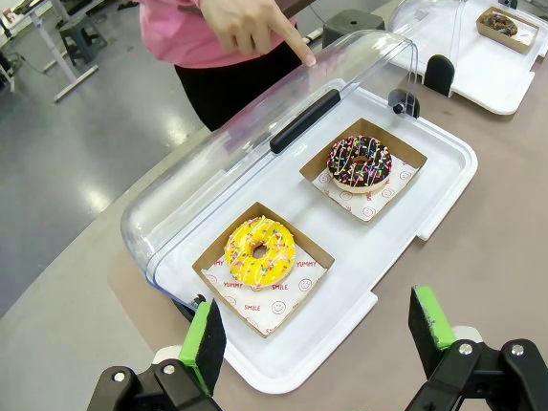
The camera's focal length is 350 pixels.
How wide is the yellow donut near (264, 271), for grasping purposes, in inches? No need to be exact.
I'd put it at 3 in.
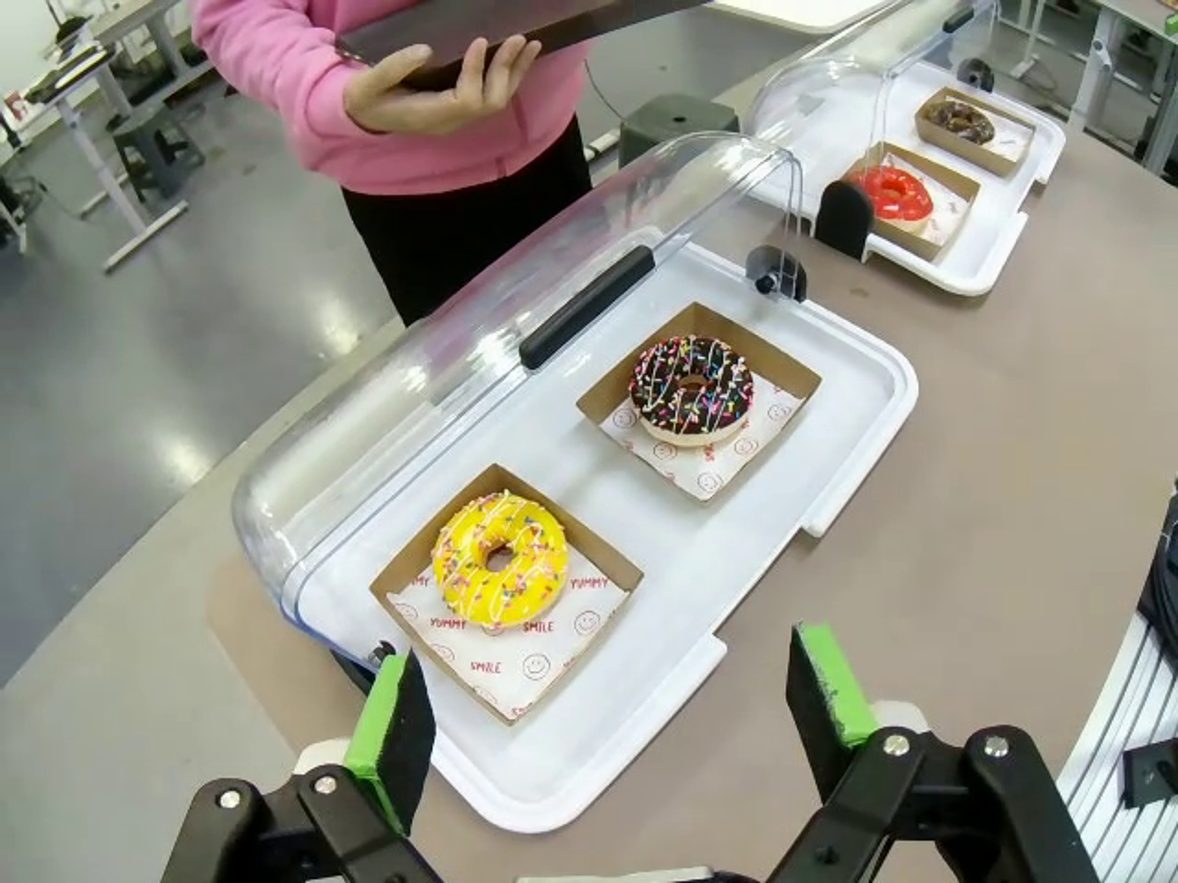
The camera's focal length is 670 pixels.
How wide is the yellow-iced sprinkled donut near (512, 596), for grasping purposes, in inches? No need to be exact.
I'd put it at 4 in.
